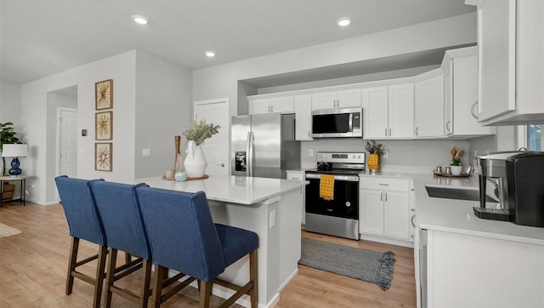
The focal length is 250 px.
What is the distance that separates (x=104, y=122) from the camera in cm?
412

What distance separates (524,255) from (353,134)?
2.62m

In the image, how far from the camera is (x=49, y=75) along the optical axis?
515 cm

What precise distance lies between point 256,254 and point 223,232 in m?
0.28

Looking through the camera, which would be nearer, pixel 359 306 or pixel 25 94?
pixel 359 306

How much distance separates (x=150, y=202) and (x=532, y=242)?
70.5 inches

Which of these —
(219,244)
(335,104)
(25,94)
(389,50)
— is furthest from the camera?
(25,94)

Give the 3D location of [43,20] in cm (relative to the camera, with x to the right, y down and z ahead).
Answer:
(-269, -157, 299)

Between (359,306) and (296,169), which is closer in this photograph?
(359,306)

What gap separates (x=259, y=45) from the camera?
3617mm

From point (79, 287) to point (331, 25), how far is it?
146 inches

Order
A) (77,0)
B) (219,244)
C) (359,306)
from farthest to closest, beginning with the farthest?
(77,0) > (359,306) > (219,244)

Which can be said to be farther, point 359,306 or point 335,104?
point 335,104

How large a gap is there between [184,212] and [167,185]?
3.27 ft

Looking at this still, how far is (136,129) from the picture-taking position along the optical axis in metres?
3.77

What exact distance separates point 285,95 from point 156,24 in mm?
2012

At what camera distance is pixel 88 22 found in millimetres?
3029

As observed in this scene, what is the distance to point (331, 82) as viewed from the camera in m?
4.21

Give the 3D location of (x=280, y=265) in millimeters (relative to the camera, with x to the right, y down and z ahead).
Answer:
(68, 933, 2131)

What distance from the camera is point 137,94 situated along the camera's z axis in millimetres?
3762

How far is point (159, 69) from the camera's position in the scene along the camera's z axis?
4.10 m

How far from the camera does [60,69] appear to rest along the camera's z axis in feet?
15.6

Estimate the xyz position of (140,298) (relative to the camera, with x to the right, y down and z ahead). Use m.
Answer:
(-0.87, 0.95, 1.68)
